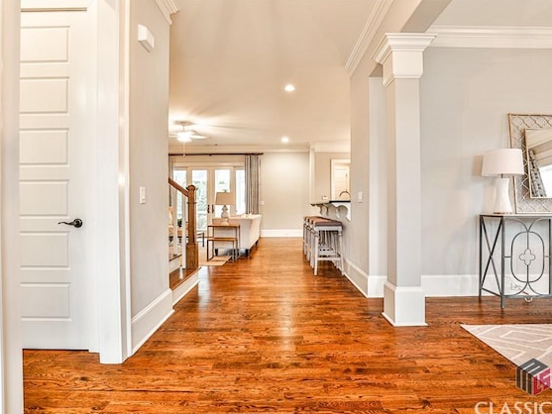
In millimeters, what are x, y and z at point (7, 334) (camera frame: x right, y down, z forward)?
(-858, 407, 990)

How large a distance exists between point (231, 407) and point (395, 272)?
5.40ft

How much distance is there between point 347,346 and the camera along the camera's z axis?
2094mm

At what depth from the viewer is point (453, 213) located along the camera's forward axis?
3.16 meters

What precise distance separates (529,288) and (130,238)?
368cm

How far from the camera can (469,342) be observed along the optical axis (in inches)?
83.7

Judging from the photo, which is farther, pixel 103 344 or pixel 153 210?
pixel 153 210

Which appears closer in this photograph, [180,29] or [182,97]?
[180,29]

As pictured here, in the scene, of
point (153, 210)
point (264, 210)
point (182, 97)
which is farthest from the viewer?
point (264, 210)

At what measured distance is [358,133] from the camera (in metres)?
3.72

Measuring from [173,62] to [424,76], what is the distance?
9.62 feet

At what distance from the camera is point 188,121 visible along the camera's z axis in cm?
644

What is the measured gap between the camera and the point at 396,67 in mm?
2483

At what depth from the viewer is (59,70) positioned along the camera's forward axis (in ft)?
6.79

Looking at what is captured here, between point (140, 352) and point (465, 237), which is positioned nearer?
point (140, 352)

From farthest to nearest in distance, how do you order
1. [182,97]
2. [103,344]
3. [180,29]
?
[182,97] > [180,29] > [103,344]

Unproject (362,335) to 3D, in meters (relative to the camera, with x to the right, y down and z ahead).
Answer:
(0.65, 0.96, 2.27)

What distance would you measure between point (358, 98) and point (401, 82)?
122cm

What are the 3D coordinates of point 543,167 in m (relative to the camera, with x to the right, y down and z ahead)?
(2.74, -0.40, 3.09)

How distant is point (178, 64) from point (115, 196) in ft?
8.69

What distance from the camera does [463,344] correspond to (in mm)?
2099

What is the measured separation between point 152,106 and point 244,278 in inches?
97.0

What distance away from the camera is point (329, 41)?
10.8ft
